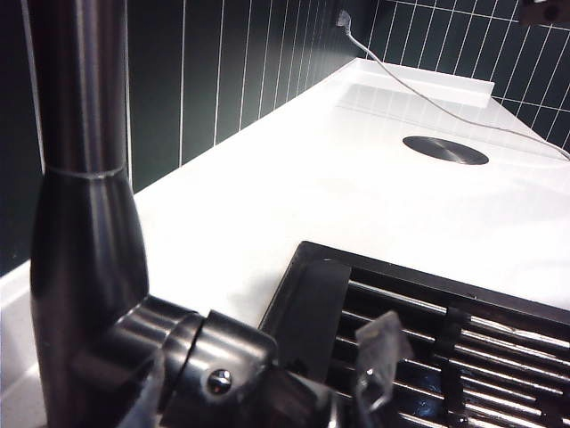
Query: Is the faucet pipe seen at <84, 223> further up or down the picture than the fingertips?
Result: up
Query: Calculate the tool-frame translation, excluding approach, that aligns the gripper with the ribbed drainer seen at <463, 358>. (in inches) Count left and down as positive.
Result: (-6.1, 7.9)
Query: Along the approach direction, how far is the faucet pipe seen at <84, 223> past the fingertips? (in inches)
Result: 1.9
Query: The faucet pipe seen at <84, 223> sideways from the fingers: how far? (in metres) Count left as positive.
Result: 0.058
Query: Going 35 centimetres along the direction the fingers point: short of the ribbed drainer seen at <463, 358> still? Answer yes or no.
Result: no
